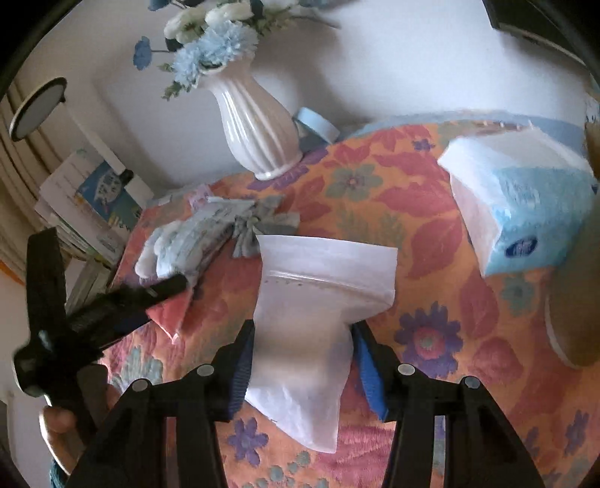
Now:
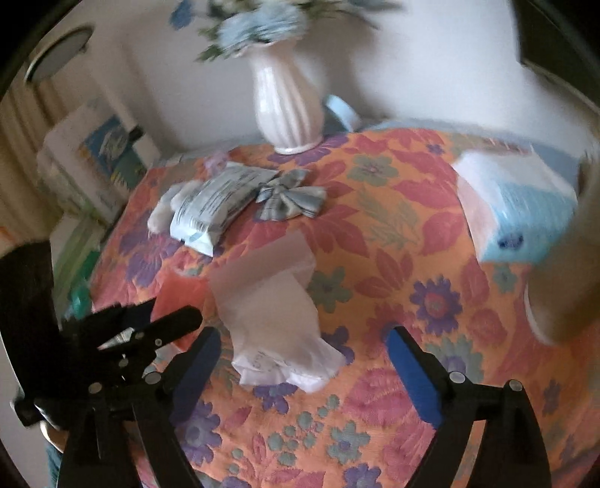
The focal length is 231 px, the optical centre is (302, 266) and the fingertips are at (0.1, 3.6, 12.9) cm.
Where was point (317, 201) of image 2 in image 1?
[288, 230]
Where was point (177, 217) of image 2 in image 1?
[160, 261]
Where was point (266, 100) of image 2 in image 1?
[233, 126]
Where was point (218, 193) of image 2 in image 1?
[192, 235]
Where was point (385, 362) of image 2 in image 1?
[362, 418]
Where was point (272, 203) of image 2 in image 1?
[243, 239]
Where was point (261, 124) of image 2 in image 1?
[234, 152]
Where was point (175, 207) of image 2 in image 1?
[157, 252]
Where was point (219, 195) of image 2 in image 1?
[193, 236]
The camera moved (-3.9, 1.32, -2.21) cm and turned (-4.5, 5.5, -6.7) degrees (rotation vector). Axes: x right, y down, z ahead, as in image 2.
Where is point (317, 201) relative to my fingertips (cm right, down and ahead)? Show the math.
Same point in image 1: (288, 230)
Lens distortion: small
Without the rotation = (288, 230) rotated by (4.5, -5.5, 6.7) degrees = (271, 208)
Shift in x = 271 - 317 = -46 px
Pixels from centre = 271 - 302 = -31 px
Depth = (focal length * move right - pixels from centre * move ahead) / shift = (231 * (-3.9) - (-31) * (-2.21)) / (-46) = (-900.9 - 68.51) / (-46) = -969.41 / (-46) = 21.1 cm
Right of the camera: about 1.3 cm
Down from the camera: about -6.1 cm
Offset = (right, down, depth) - fingertips = (1.3, -6.1, 21.1) - (0.1, 3.6, 12.9) = (1.2, -9.7, 8.2) cm
Between the fingers? no
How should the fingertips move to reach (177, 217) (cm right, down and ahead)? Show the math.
Same point in image 1: (160, 261)
Lens distortion: too large to triangulate
Estimated depth: about 23.0 cm
Right of the camera: about -14.1 cm
Down from the camera: about -5.6 cm
Offset = (right, down, depth) - fingertips = (-14.1, -5.6, 23.0) - (0.1, 3.6, 12.9) = (-14.2, -9.2, 10.1) cm
Between the fingers? no
